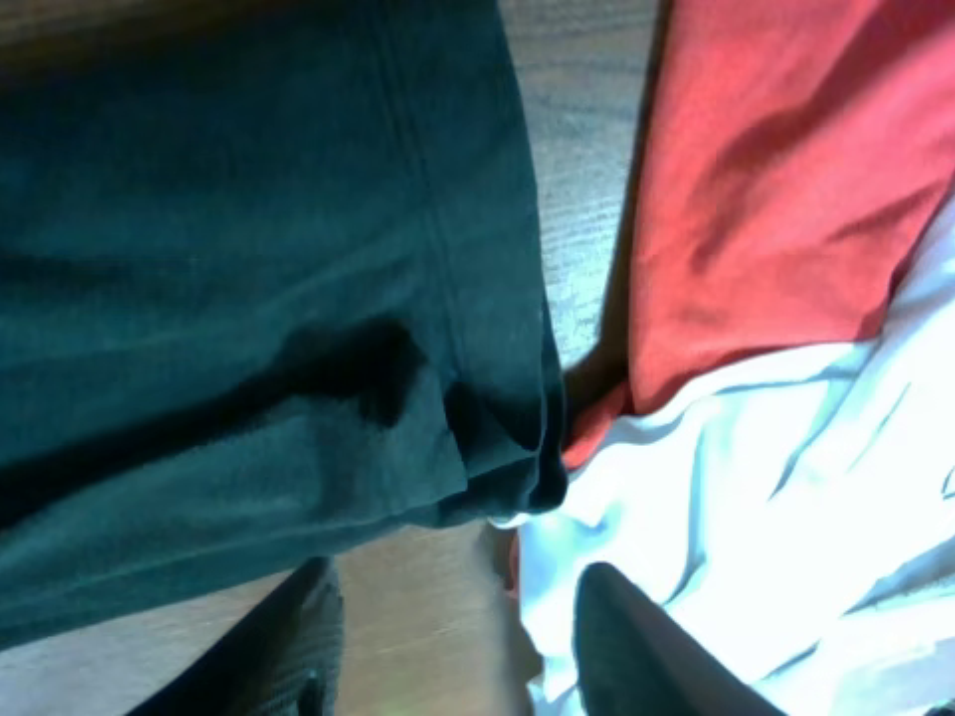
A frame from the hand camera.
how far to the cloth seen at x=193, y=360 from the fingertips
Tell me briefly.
Around 10.4 centimetres to the cloth seen at x=193, y=360.
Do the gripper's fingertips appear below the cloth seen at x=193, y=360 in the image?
Yes.
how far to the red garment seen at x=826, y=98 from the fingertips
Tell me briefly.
Around 14.3 centimetres to the red garment.
